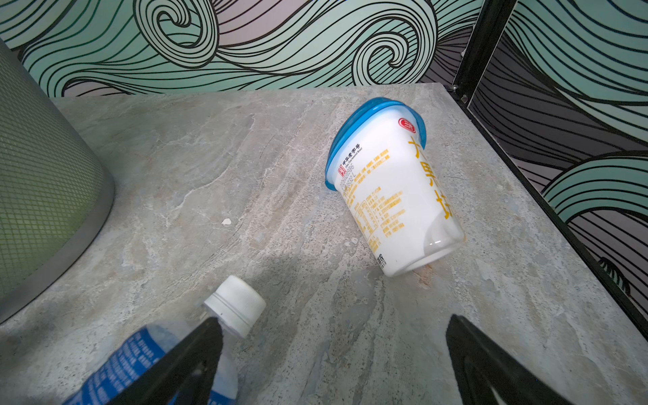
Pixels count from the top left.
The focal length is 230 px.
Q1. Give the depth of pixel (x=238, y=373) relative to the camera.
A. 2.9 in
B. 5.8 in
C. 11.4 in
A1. B

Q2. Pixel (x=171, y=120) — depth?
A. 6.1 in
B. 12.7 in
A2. B

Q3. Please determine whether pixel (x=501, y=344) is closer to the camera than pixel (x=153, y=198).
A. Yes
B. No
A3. A

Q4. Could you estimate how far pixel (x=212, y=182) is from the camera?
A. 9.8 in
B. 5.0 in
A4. A

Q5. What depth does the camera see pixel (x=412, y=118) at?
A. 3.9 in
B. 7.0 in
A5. B

